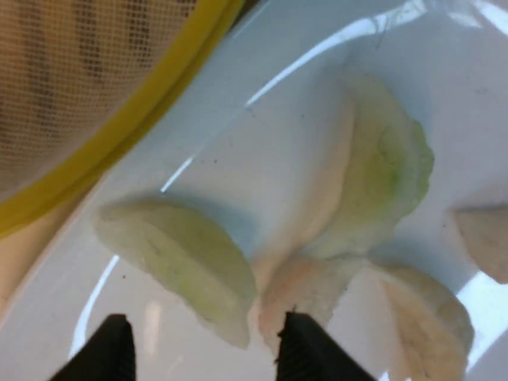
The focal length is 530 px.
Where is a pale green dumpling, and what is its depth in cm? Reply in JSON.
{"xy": [156, 233], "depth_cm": 17.3}
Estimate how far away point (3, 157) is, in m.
0.153
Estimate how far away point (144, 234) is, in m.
0.174
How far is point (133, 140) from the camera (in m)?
0.120
